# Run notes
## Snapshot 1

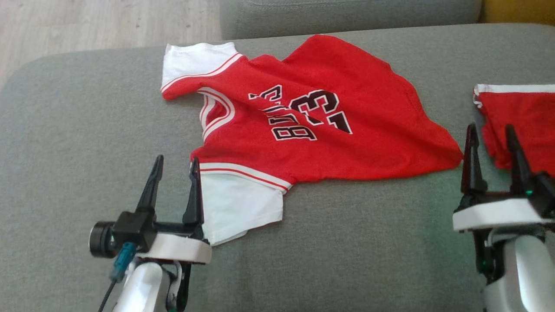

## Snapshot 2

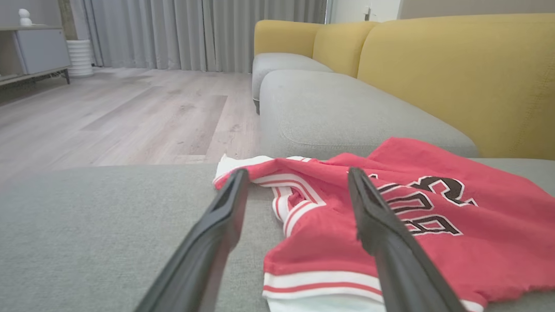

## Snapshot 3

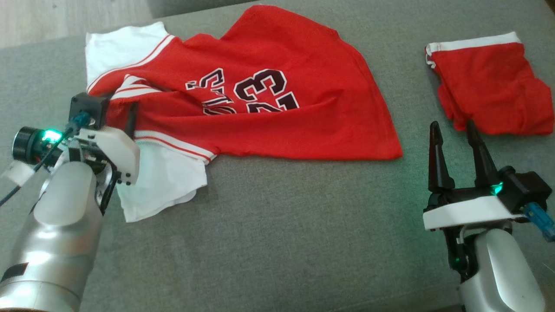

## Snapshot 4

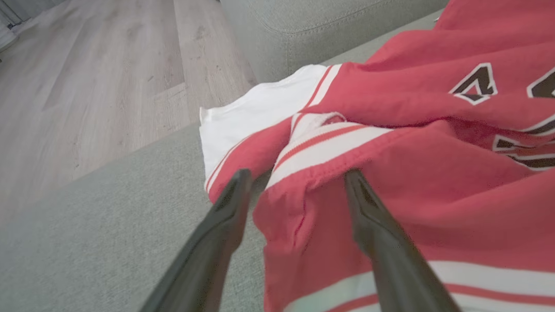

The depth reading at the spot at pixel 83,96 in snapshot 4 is 1.2 m.
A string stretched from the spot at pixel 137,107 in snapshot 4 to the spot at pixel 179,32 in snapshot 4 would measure 0.5 m.
